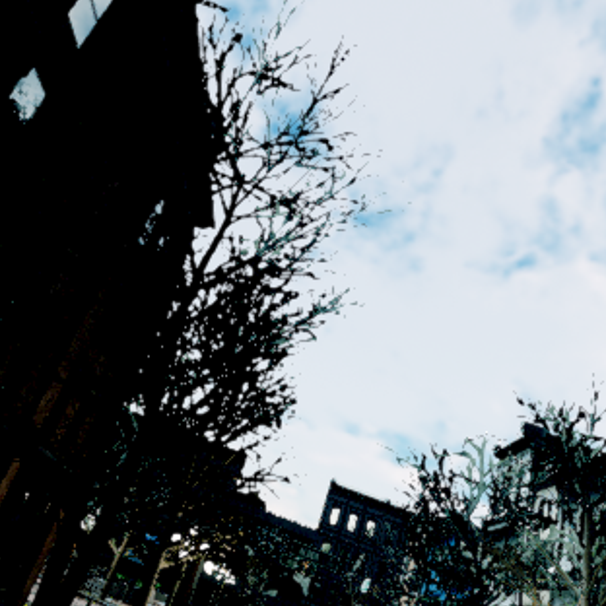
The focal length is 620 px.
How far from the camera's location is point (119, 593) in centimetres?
3519

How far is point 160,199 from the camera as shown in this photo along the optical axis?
60.1 ft

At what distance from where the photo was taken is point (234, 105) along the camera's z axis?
33.4ft

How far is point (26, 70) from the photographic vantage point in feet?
31.7

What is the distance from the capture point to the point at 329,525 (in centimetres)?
5702

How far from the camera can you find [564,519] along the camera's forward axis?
27008 millimetres
